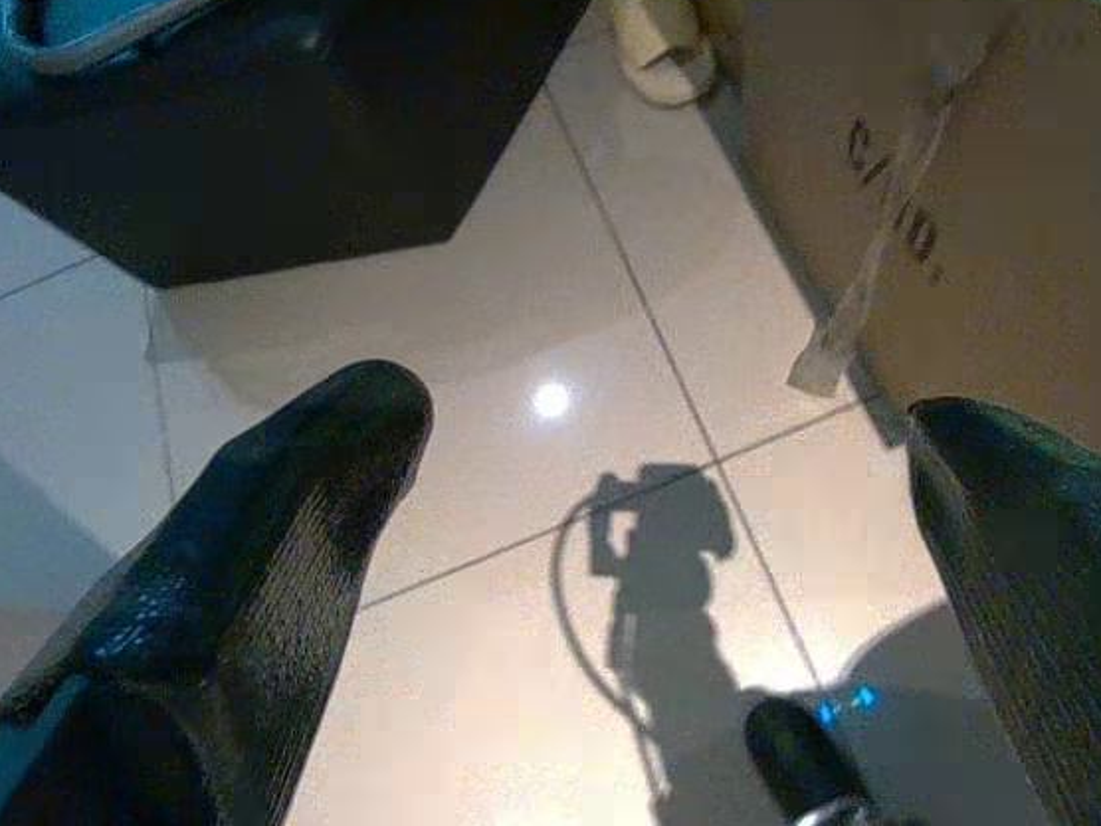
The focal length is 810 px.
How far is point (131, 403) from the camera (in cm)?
86.6
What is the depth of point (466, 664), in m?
0.698
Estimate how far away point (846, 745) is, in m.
0.621
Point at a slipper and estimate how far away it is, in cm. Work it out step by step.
Position in the image: (664, 52)
Opposite edges: (619, 47), (696, 15)
Size in pixels = √((696 - 619)² + (47 - 15)²) = 83 px
Real size ≈ 8.8 cm
Depth = focal length · real size / size in pixels = 810 · 8.8 / 83 = 85.9 cm
